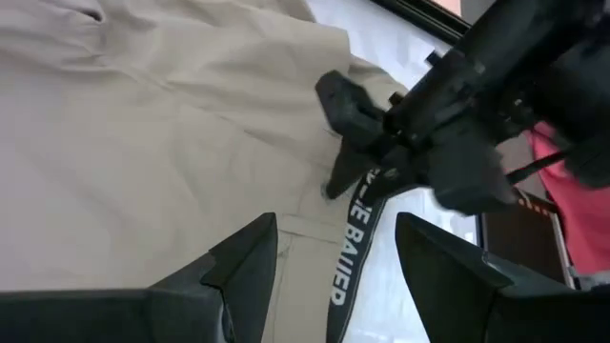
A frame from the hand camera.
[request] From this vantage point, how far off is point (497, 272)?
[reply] Approximately 6.4 cm.
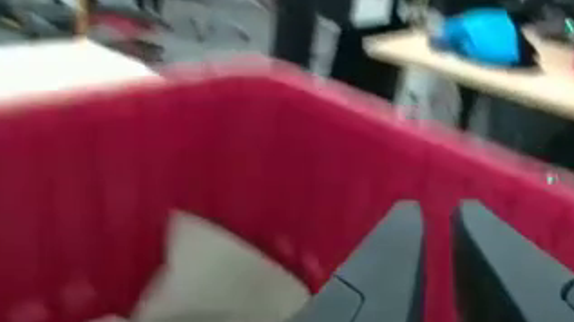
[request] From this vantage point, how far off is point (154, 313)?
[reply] Approximately 42.6 cm.
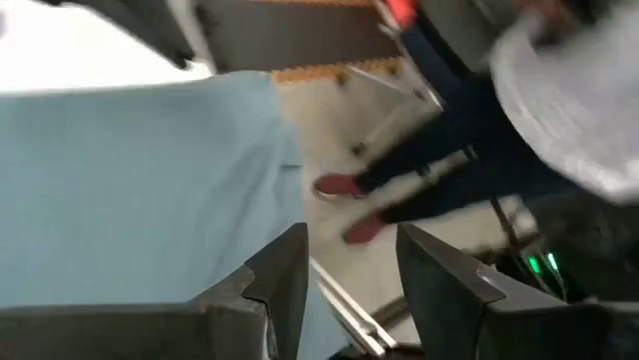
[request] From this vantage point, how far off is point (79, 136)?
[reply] Approximately 21.5 cm.
